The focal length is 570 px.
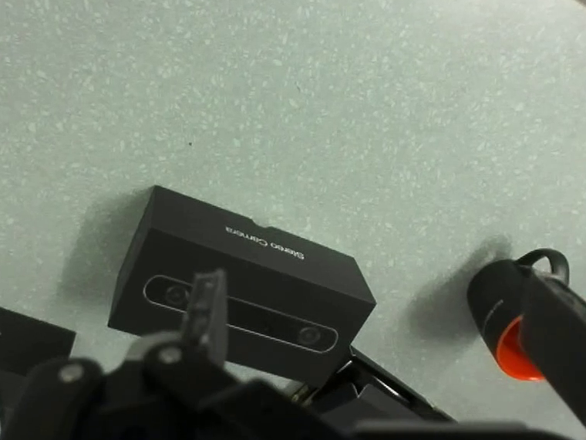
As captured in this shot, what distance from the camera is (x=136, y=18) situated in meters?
0.425

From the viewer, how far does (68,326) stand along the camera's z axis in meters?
0.547

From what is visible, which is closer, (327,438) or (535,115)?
(327,438)

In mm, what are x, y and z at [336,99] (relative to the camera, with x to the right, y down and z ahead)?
(36, -100, 477)

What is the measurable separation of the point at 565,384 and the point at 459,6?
15.06 inches

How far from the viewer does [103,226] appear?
0.502 m

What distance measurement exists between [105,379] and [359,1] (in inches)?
15.68

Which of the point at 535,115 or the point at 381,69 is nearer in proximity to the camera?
the point at 381,69

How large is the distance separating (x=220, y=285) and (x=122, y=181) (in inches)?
14.32

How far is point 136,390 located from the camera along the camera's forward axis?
111 millimetres

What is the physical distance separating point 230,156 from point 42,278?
8.38 inches

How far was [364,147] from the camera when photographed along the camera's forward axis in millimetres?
501

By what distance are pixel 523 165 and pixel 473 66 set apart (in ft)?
0.363

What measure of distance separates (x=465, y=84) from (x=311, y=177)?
0.496 ft

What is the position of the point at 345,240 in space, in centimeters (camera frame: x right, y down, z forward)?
(4.9, 2.0, 54.3)

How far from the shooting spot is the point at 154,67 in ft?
1.456

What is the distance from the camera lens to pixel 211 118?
0.469 metres

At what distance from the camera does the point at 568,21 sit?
47.4cm

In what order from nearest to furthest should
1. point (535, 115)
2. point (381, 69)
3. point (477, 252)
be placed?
point (381, 69), point (535, 115), point (477, 252)

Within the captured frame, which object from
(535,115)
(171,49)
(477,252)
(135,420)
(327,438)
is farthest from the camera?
(477,252)

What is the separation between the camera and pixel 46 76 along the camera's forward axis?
1.427 feet

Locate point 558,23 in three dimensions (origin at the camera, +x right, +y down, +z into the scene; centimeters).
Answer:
(21.5, -16.0, 47.4)

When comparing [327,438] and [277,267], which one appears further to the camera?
[277,267]
